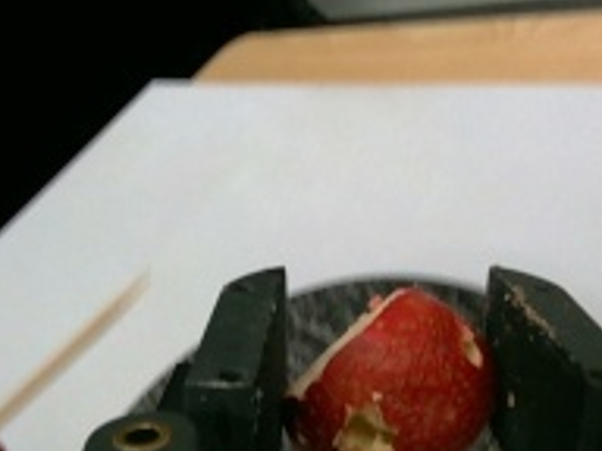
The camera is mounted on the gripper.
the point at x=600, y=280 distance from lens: 10 in
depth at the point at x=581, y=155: 12 in
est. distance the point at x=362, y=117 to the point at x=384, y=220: 4 in
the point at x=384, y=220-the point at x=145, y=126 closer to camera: The point at x=384, y=220
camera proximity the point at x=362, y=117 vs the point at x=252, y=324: The point at x=252, y=324
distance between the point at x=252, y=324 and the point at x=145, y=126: 20 in
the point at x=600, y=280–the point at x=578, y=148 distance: 3 in
